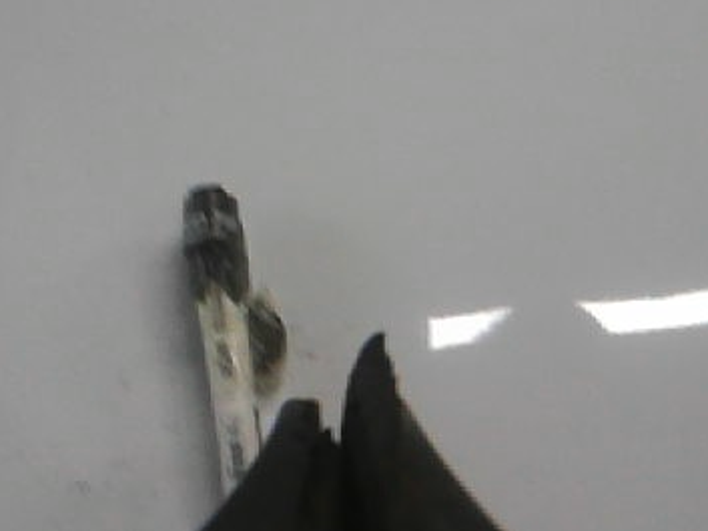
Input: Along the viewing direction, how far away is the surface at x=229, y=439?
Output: I'd estimate 32.9 centimeters.
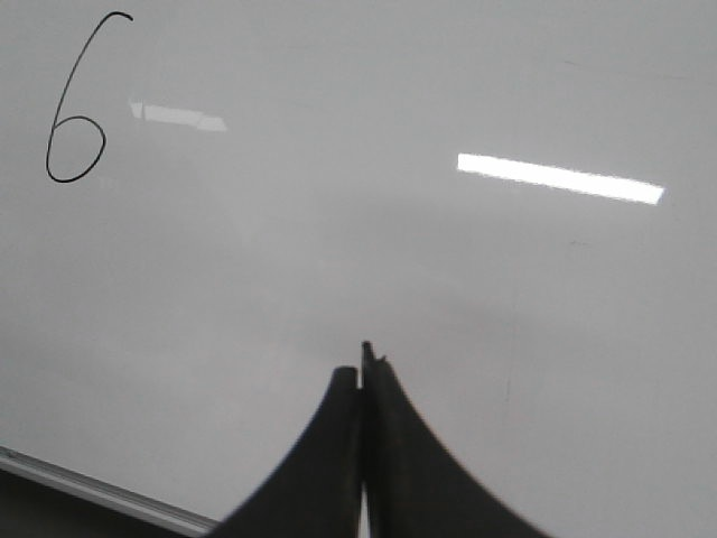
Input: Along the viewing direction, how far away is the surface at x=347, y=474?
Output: I'd estimate 7.5 centimeters.
